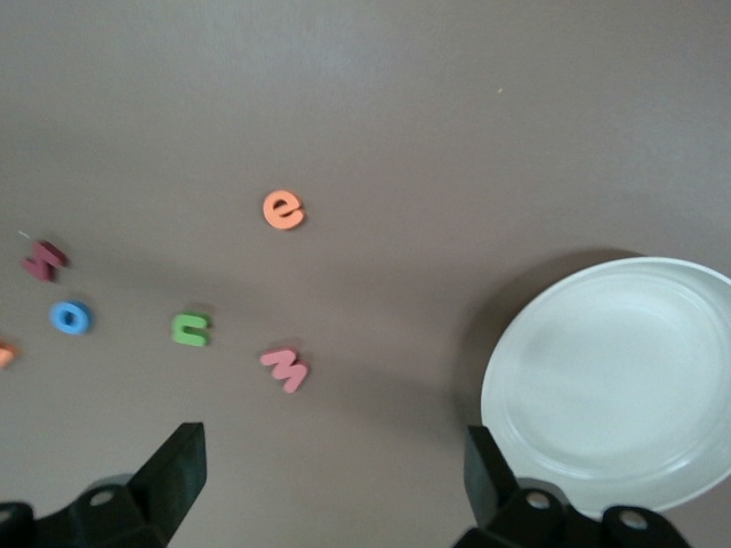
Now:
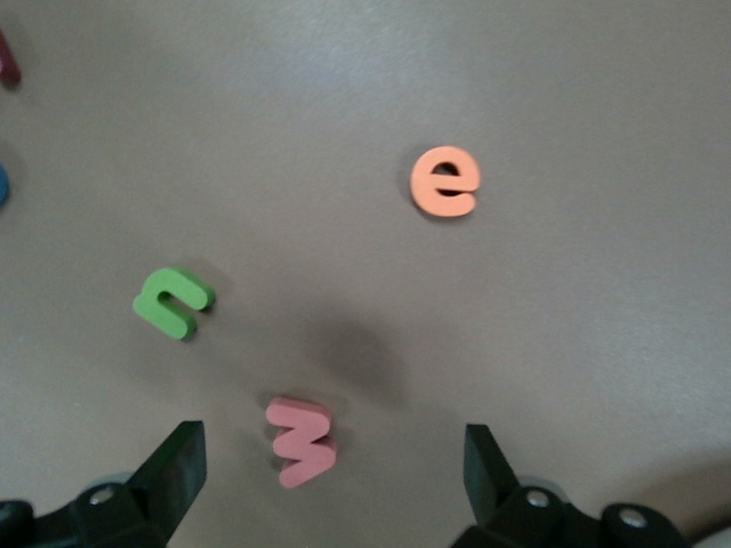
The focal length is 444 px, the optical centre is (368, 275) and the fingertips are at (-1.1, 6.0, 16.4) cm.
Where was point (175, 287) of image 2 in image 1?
[187, 321]
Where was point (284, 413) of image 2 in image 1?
[270, 357]
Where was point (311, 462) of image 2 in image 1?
[296, 375]
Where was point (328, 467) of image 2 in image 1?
[305, 374]
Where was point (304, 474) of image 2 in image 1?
[295, 382]
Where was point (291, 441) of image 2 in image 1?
[280, 369]
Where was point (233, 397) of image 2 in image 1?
[243, 361]
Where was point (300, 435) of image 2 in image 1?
[283, 364]
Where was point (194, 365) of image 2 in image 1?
[217, 354]
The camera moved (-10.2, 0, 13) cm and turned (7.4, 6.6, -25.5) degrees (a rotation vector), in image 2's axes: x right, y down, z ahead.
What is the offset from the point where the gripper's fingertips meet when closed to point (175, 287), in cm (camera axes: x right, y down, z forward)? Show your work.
Same point in image 1: (187, 321)
Lens distortion: small
With the camera's turn undone = (187, 321) rotated by (-7.4, -6.6, 25.5) degrees = (108, 282)
Parallax in x = 108 - 175 = -67 px
Pixels from centre = 108 - 368 = -260 px
Depth = (focal length · move right - pixels from centre · move ahead) / parallax = (444 · (-10.2) - (-260) · 13) / (-67) = (-4528.8 - (-3380)) / (-67) = -1148.8 / (-67) = 17.1 cm
Right of the camera = (x - centre x) · depth / focal length = (175 - 368) · 17.1 / 444 = -7.4 cm
Down from the camera = (y - centre y) · depth / focal length = (287 - 275) · 17.1 / 444 = 0.5 cm
Offset = (right, down, depth) - fingertips = (-7.4, 0.5, 17.1) - (-1.1, 6.0, 16.4) = (-6.3, -5.5, 0.7) cm
Between the fingers? no
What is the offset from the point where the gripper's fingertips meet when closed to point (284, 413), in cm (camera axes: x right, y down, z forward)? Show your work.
Same point in image 1: (270, 357)
Lens distortion: small
With the camera's turn undone = (270, 357) rotated by (-7.4, -6.6, 25.5) degrees = (172, 355)
Parallax in x = 172 - 284 = -112 px
Pixels from centre = 172 - 368 = -196 px
Depth = (focal length · move right - pixels from centre · move ahead) / parallax = (444 · (-10.2) - (-196) · 13) / (-112) = (-4528.8 - (-2548)) / (-112) = -1980.8 / (-112) = 17.7 cm
Right of the camera = (x - centre x) · depth / focal length = (284 - 368) · 17.7 / 444 = -3.3 cm
Down from the camera = (y - centre y) · depth / focal length = (413 - 275) · 17.7 / 444 = 5.5 cm
Offset = (right, down, depth) - fingertips = (-3.3, 5.5, 17.7) - (-1.1, 6.0, 16.4) = (-2.2, -0.5, 1.3) cm
Between the fingers? maybe
